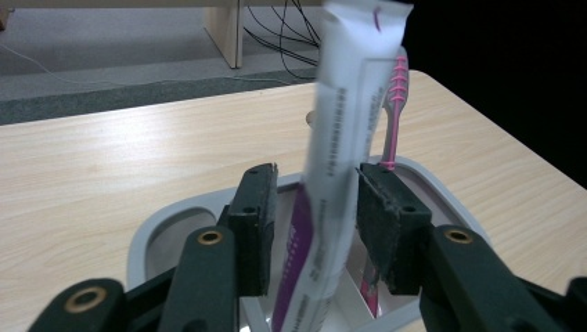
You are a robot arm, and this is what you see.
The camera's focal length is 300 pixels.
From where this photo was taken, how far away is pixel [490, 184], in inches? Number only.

13.5

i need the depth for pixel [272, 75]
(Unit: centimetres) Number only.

163.7

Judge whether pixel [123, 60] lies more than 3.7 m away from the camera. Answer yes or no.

no

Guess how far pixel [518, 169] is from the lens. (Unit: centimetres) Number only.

37.2

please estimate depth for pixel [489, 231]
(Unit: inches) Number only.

11.6

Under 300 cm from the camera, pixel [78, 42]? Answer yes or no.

yes

